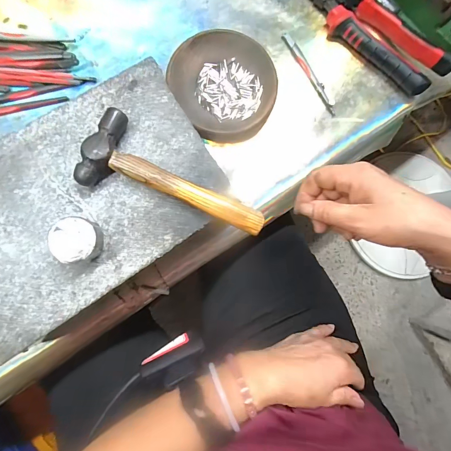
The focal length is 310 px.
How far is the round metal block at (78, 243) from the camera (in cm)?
23.6
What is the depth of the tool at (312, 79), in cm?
34.3
